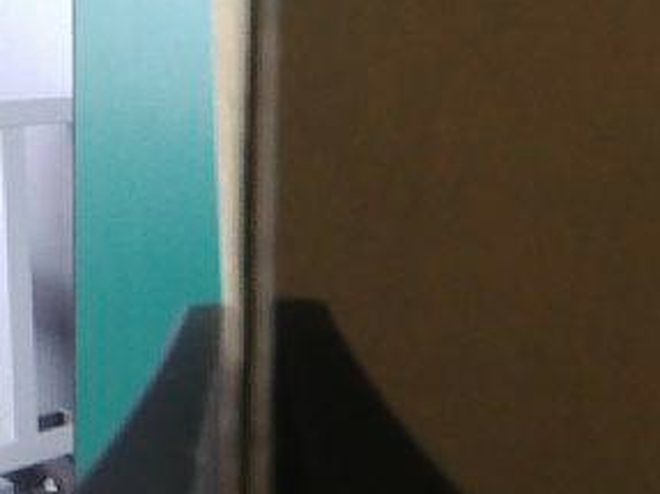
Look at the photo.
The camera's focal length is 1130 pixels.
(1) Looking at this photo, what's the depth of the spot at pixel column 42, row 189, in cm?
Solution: approx. 205.7 cm
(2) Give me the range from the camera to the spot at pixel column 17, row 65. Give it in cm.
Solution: approx. 208.9 cm
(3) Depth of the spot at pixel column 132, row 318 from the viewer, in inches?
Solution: approx. 18.7 in
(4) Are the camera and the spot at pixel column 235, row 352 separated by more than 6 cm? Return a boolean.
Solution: true
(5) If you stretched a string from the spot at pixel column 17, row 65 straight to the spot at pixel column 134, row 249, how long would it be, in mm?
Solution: approx. 1735 mm
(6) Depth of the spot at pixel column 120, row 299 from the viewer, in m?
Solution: approx. 0.478 m
